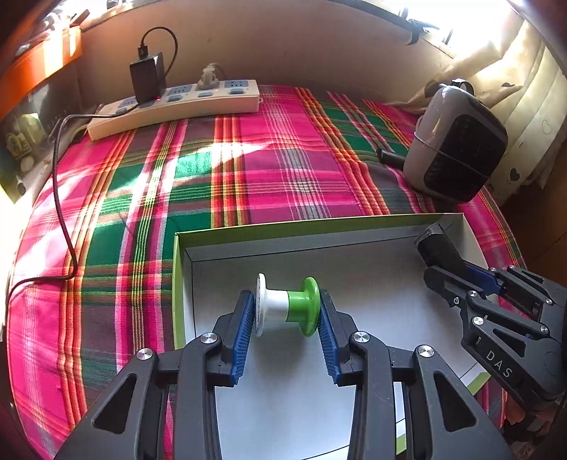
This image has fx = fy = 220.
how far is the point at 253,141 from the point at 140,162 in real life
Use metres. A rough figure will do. 0.12 m.
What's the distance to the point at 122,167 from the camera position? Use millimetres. 176 mm.
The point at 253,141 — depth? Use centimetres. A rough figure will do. 21 cm.
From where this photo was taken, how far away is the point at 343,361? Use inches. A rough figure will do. 3 in.
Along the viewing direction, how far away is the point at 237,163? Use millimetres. 191 mm.
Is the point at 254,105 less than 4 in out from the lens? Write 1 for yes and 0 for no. 0
